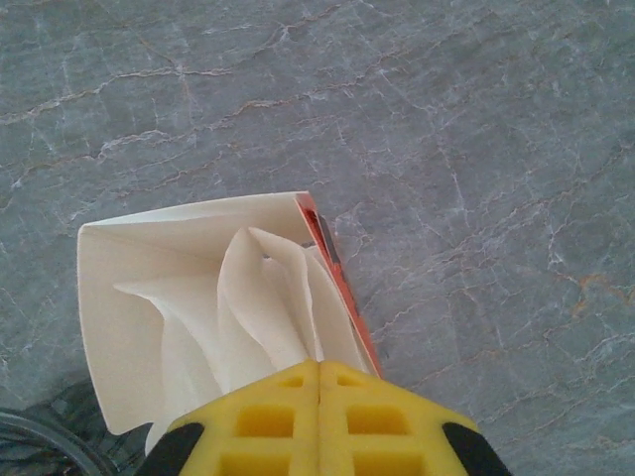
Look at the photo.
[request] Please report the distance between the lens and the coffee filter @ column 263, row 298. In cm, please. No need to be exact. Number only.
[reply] 11
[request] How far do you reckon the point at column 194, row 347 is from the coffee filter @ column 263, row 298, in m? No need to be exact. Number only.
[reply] 0.02
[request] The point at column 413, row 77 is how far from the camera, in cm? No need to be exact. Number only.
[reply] 24
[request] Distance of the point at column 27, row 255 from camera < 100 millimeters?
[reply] No.
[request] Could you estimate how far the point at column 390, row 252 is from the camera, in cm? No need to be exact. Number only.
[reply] 22
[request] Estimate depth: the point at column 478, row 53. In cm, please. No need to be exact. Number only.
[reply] 24
